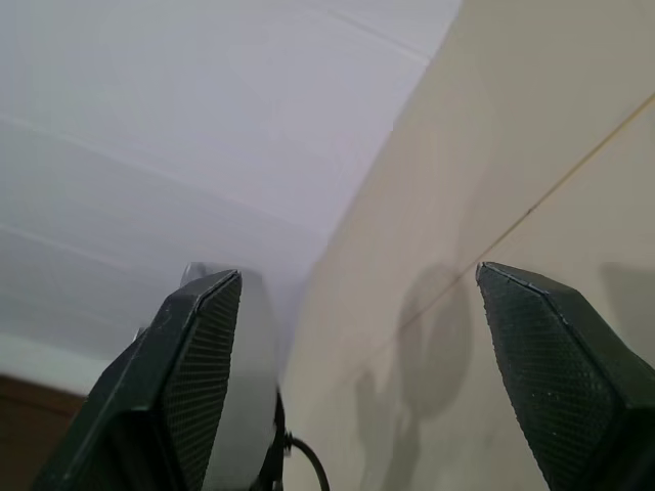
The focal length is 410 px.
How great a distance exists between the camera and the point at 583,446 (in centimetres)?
6.4

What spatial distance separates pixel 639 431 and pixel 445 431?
17.8 centimetres

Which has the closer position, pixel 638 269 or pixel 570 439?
pixel 570 439

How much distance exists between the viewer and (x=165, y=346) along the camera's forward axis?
0.217ft

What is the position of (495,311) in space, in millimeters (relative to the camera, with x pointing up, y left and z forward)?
(-16, -41, 95)

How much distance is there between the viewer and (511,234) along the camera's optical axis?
22.1cm

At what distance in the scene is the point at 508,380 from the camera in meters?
0.088

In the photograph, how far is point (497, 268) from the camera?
0.095 metres

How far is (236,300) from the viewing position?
0.318ft

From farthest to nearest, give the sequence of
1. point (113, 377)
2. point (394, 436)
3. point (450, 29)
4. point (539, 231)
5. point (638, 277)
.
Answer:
point (450, 29) → point (394, 436) → point (539, 231) → point (638, 277) → point (113, 377)

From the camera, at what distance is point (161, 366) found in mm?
63

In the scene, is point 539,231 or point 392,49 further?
point 392,49

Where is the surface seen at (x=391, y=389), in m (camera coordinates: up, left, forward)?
(-0.109, -0.053, 0.306)

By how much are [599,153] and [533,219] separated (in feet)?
0.139

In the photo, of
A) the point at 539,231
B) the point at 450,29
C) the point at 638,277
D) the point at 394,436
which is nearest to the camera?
the point at 638,277

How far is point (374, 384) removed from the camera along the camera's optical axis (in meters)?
0.342

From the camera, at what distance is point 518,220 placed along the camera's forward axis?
219 millimetres

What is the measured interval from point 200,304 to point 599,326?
72 mm

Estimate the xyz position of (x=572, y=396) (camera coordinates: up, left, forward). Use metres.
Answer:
(-0.025, -0.042, 0.067)

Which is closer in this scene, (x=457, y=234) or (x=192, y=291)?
(x=192, y=291)

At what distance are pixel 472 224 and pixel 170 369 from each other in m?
0.241

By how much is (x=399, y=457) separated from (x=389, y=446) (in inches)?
0.73

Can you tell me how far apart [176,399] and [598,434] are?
65 millimetres
